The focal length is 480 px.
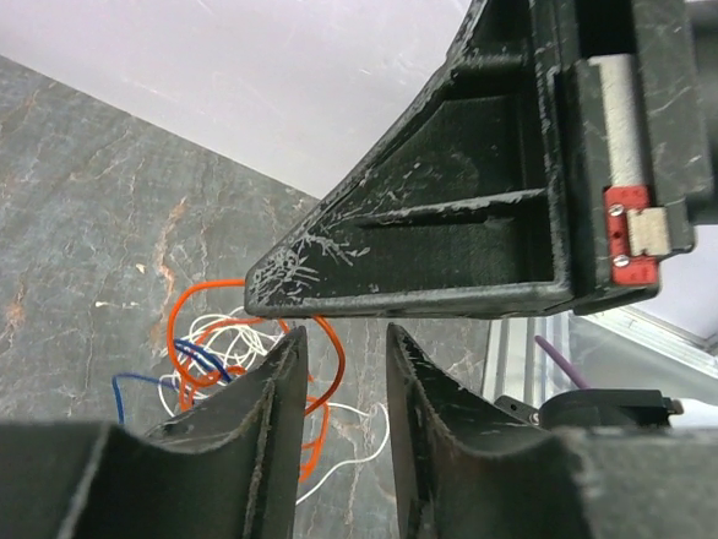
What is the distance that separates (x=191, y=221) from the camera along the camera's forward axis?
459 millimetres

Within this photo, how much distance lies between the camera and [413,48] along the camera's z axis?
0.456 meters

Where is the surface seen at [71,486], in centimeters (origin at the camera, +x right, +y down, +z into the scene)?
(-1.9, 1.4, 3.0)

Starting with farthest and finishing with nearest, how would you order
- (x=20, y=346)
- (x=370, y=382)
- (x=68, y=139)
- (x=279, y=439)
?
(x=68, y=139) → (x=370, y=382) → (x=20, y=346) → (x=279, y=439)

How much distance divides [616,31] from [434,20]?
0.368m

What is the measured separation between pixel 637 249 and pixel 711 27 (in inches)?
2.19

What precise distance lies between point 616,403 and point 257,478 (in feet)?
0.888

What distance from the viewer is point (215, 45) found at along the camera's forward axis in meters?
0.506

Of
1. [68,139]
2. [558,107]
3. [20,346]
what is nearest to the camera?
[558,107]

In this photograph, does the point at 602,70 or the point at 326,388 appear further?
the point at 326,388

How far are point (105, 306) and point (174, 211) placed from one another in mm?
124

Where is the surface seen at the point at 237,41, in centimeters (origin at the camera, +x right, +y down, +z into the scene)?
(-12.6, -23.7, 49.7)

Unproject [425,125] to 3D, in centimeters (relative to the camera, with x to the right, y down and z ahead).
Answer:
(1.8, -3.8, 12.9)

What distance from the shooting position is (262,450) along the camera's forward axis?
0.073m

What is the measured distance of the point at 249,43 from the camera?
495mm

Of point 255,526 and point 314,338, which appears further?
point 314,338

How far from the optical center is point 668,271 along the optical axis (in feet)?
1.780

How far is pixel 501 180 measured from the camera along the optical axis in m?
0.123

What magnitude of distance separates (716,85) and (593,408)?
0.724 feet

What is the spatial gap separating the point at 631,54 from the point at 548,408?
0.244 m

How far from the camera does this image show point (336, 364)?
15.99 inches

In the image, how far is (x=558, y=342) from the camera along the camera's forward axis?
50.7cm

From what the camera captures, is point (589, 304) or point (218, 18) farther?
point (218, 18)
